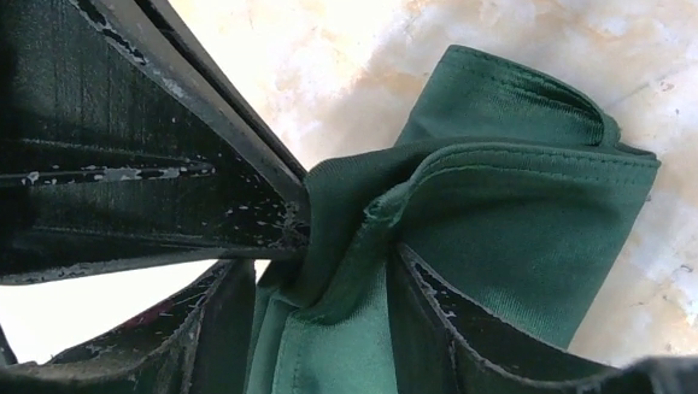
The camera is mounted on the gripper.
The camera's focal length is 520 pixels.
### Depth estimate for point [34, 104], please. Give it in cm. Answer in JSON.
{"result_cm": 9.7}

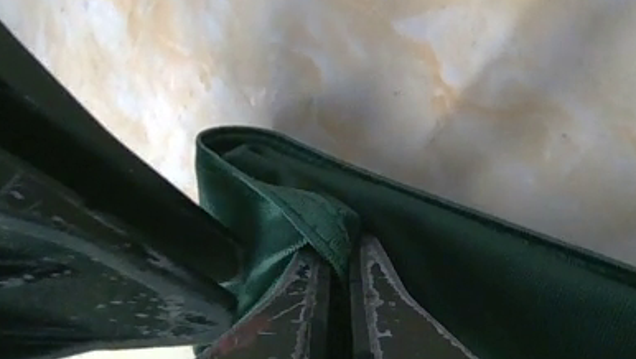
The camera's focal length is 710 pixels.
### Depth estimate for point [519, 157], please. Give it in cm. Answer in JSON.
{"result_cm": 12.5}

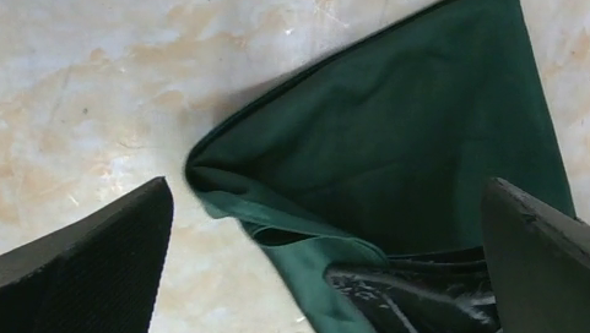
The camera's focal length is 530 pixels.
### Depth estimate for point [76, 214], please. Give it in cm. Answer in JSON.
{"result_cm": 25.5}

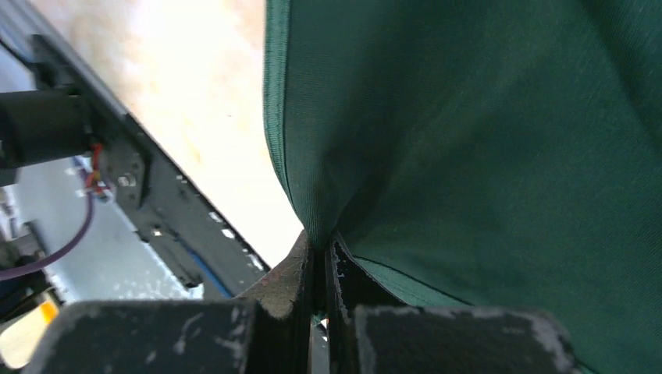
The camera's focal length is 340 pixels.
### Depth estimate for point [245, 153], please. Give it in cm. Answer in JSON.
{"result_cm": 21.9}

